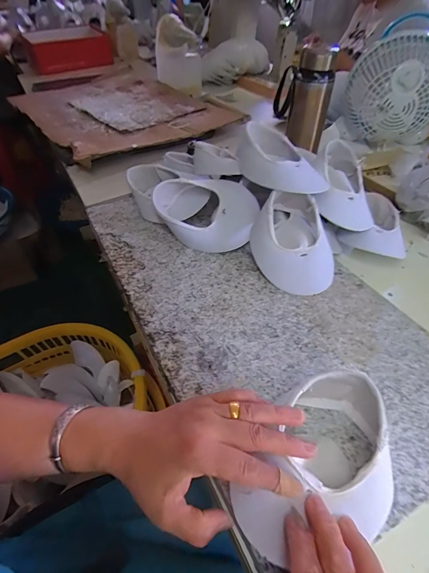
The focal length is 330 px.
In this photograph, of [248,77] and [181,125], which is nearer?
[181,125]

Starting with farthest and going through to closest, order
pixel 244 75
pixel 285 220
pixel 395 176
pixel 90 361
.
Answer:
pixel 244 75 → pixel 90 361 → pixel 395 176 → pixel 285 220

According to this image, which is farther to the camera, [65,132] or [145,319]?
[65,132]

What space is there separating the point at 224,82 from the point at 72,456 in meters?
1.299

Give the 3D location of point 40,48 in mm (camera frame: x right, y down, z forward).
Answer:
(-705, -962, 1324)

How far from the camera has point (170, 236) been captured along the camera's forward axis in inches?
21.16

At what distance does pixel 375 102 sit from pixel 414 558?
0.776 metres

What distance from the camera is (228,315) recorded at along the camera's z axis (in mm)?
416

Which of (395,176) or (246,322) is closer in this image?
(246,322)

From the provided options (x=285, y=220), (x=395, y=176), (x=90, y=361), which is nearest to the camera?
(x=285, y=220)

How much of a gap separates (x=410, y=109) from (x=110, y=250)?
26.63 inches

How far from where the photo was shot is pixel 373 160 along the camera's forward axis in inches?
31.40

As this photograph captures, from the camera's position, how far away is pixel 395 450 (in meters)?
0.299

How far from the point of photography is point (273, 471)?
0.244m

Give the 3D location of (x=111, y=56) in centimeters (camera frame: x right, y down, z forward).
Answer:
(-46.3, -103.4, 147.7)

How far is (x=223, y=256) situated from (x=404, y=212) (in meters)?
0.359

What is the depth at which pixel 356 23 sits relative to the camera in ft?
4.292

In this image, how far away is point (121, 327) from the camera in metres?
1.605

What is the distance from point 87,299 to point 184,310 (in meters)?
1.259

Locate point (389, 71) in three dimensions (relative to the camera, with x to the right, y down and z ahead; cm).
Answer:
(35.4, -43.4, 66.1)

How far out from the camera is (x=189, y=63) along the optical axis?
3.622 feet

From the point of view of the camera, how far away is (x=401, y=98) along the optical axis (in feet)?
2.214

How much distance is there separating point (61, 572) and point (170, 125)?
2.825ft
